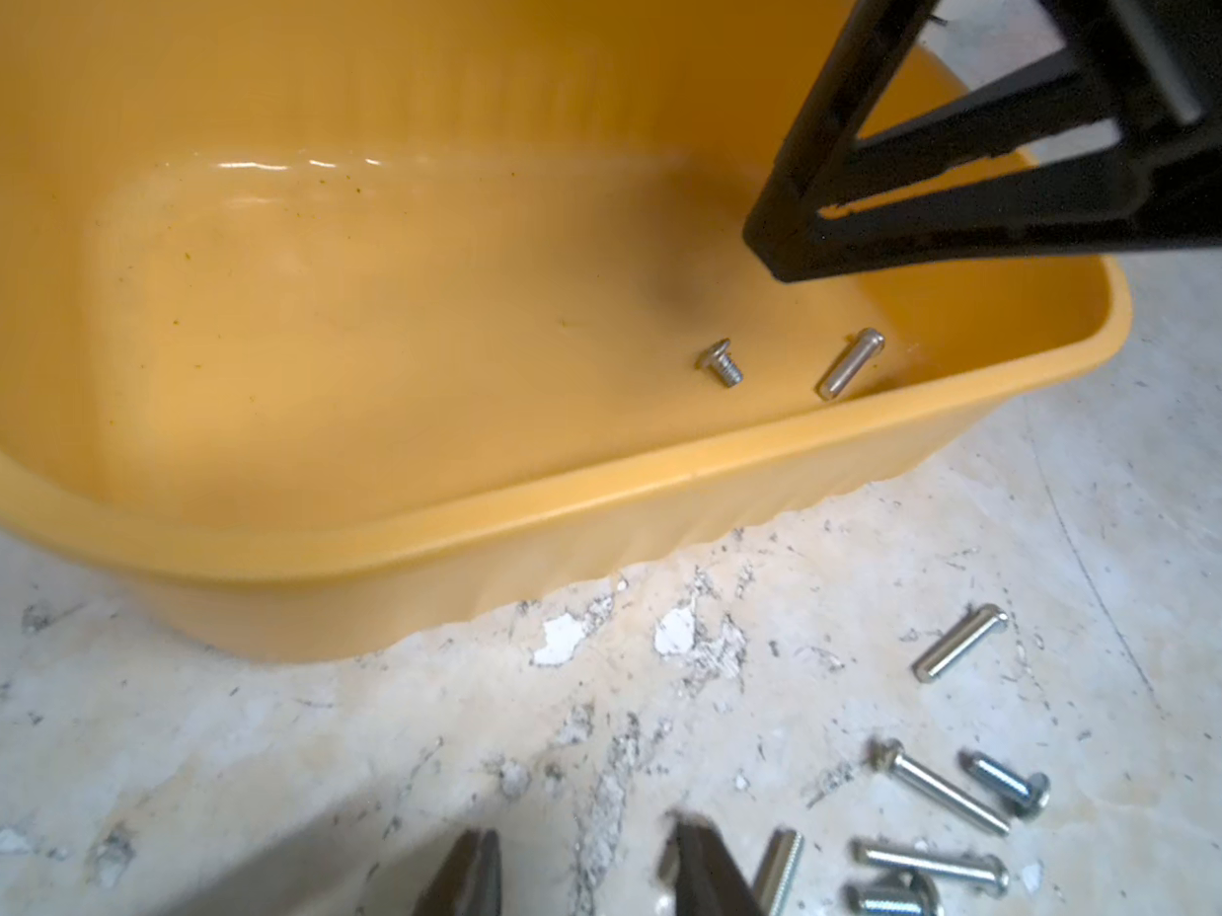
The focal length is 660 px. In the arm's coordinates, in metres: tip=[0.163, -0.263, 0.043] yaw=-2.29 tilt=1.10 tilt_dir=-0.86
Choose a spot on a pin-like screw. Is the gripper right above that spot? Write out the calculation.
Pin-like screw: at (718, 360)
Going straight down, the gripper lands at: (550, 886)
Offset right in the picture: about 0.043 m
Offset up in the picture: about 0.127 m
Picture right, in the arm's axes = (cos(yaw), sin(yaw)) = (cos(-2.29), sin(-2.29)) = (-0.659, -0.752)
Picture up, in the arm's axes = (-sin(yaw), cos(yaw)) = (0.752, -0.659)
Move = offset right * picture right + offset up * picture up = 0.043 * (-0.659, -0.752) + 0.127 * (0.752, -0.659) = (0.067, -0.116) m
Goal = tip + move = (0.163, -0.263) + (0.067, -0.116) = (0.230, -0.379) m
Length of the move = sqrt(0.067^2 + (-0.116)^2) = 0.134 m
Lined up (within 0.02 m)? 0.134 >= 0.02, so no
